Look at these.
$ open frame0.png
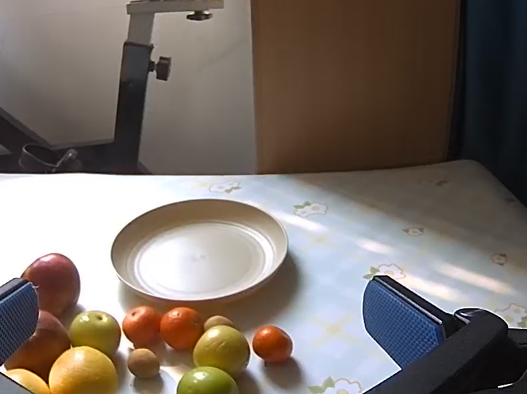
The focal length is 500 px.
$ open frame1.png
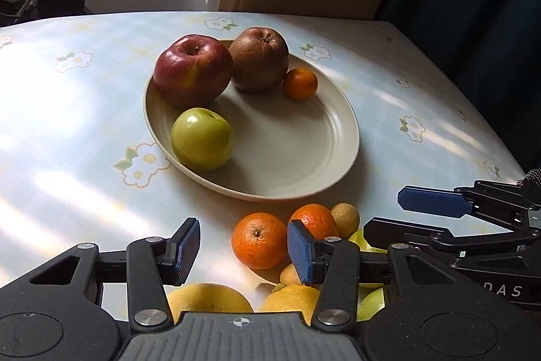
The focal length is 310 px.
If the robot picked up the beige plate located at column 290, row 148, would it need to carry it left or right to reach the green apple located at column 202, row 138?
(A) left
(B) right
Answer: A
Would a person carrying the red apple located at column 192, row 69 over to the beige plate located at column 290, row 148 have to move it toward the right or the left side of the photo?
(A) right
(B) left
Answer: A
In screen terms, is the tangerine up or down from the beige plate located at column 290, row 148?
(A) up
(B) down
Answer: A
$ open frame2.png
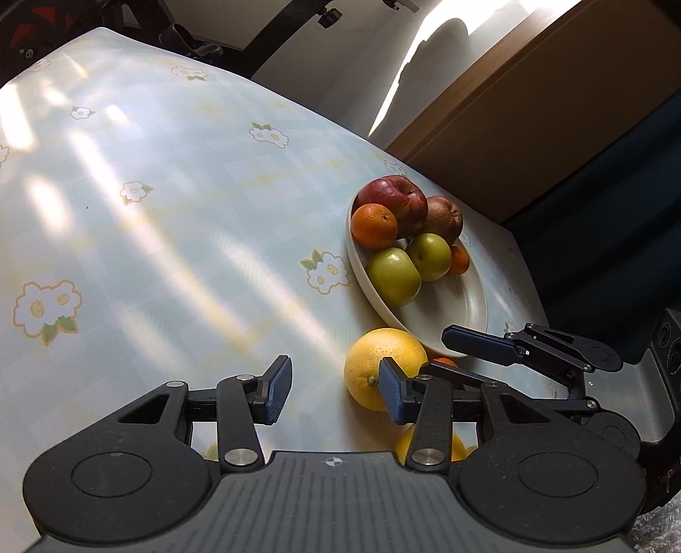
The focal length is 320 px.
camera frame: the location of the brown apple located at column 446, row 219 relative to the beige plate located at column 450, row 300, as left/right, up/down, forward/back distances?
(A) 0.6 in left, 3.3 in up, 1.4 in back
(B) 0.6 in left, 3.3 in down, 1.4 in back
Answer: A
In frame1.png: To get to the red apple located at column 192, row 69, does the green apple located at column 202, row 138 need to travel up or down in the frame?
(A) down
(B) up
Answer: B
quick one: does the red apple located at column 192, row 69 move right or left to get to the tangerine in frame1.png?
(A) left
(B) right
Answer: B
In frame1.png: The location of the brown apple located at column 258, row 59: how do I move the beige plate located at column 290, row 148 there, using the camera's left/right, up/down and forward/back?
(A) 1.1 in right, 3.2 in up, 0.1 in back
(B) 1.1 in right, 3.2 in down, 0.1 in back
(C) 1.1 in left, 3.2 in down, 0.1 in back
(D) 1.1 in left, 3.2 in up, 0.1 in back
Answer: D
